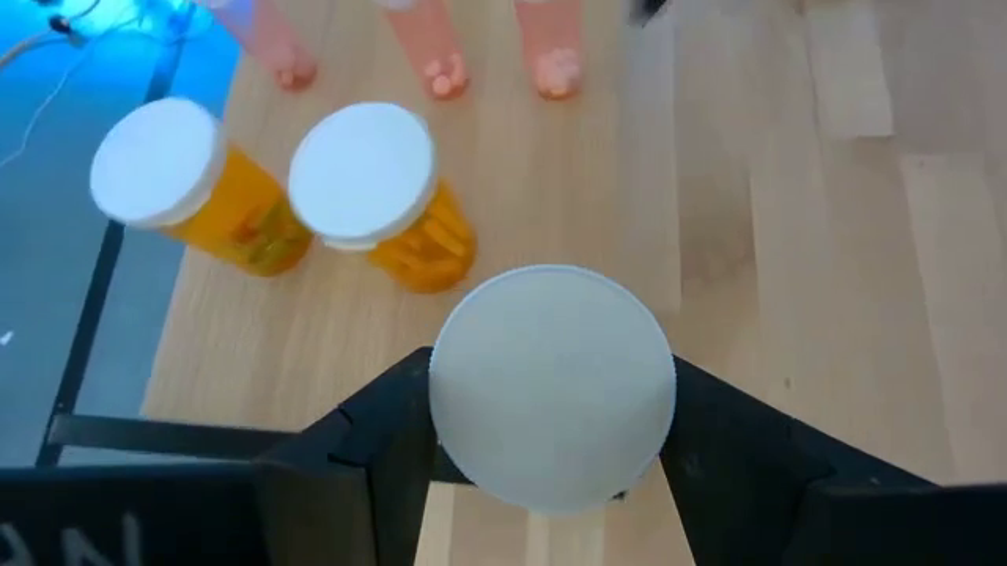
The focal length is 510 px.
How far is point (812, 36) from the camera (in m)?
0.379
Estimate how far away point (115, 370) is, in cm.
133.1
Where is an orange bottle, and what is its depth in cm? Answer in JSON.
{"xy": [180, 186], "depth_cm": 17.0}
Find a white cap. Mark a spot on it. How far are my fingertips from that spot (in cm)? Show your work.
Where the fingertips would meet: at (554, 377), depth ≈ 11.0 cm
White cap: at (554, 363), depth ≈ 10.4 cm
Ahead = object depth − fingertip depth = 10.4 − 11.0 = -0.6 cm
Right of the fingertips ≈ 0.0 cm
Down from the fingertips ≈ -0.4 cm
Distance = √(ahead² + right² + down²) = √((-0.6)² + 0.0² + (-0.4)²) = 0.7 cm
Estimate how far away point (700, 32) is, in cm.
39.8
